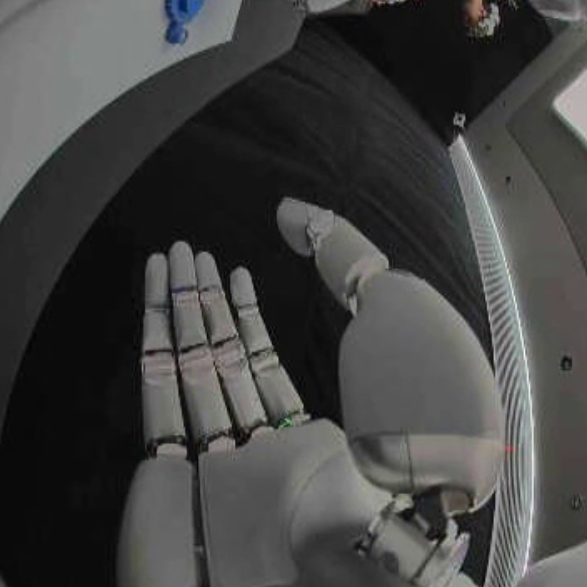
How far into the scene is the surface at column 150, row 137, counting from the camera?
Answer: ~26.9cm.
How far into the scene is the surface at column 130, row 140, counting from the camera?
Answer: ~22.8cm.
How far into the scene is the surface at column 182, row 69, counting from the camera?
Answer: ~24.3cm.
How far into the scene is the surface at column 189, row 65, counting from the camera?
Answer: ~25.2cm.
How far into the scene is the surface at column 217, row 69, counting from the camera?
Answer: ~32.7cm.
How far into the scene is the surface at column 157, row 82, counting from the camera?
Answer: ~21.3cm.
